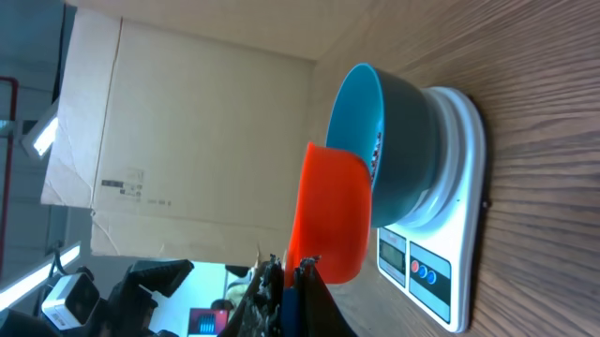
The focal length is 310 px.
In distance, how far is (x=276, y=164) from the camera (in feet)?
3.598

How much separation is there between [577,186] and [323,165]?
174 mm

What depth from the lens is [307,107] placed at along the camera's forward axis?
3.580 feet

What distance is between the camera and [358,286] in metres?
0.482

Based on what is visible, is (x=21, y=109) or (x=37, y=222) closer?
(x=21, y=109)

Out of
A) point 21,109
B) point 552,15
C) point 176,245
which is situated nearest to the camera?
point 552,15

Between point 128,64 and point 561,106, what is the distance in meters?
1.094

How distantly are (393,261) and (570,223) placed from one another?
0.192m

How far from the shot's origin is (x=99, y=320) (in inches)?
13.53

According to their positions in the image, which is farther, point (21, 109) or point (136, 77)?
point (21, 109)

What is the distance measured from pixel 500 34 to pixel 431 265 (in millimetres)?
215

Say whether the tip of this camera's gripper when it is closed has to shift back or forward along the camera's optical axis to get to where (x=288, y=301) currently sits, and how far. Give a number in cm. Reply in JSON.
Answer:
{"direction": "back", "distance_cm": 2.3}

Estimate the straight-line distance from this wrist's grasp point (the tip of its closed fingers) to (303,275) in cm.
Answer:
1.5

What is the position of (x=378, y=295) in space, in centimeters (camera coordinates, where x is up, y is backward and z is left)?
(-17.7, -41.7, -11.1)

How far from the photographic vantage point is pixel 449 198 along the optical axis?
26.3 cm

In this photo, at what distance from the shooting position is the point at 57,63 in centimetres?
284.6

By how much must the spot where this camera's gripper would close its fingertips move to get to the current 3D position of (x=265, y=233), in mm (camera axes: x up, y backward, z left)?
(-211, -1026, 116)

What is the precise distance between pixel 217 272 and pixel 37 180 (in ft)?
6.501

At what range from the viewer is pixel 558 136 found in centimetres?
20.3

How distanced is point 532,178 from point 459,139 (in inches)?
2.32

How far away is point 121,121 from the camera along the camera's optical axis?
0.993 metres

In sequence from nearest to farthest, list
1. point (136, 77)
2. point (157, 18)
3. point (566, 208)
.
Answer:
point (566, 208) < point (157, 18) < point (136, 77)

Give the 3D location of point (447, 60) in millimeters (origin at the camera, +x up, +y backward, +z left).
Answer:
(117, -331, -164)

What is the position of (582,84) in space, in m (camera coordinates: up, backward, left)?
(0.052, -0.192, -0.181)

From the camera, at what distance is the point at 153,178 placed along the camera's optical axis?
1.032 metres

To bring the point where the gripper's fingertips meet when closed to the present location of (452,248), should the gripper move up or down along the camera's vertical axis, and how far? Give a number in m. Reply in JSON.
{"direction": "down", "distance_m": 0.035}

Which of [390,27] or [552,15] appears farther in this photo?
[390,27]
